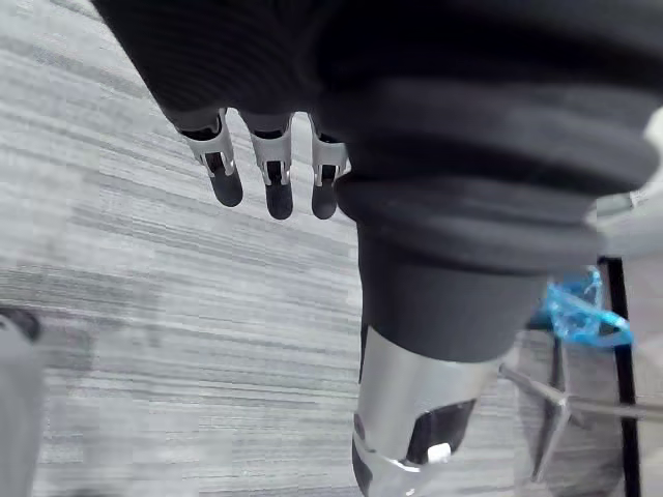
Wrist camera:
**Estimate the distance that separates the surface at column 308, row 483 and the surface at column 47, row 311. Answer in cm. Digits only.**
52.3

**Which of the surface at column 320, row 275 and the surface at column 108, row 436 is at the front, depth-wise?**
surface at column 108, row 436

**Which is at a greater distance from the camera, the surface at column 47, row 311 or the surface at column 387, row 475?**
surface at column 47, row 311

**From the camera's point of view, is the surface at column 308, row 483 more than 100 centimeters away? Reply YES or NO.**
NO.

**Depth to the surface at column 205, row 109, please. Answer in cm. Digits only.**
9.4

